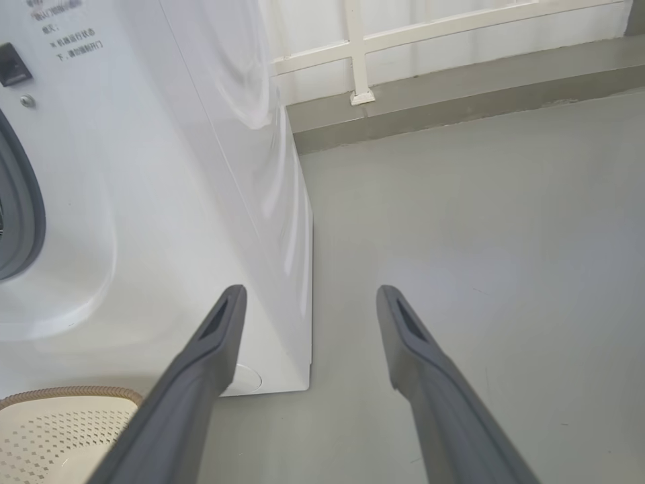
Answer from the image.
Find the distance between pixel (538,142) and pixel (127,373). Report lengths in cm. 95.8 centimeters.
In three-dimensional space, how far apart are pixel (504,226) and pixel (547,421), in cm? 34.7 centimeters.
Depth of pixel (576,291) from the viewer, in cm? 49.4 centimeters.
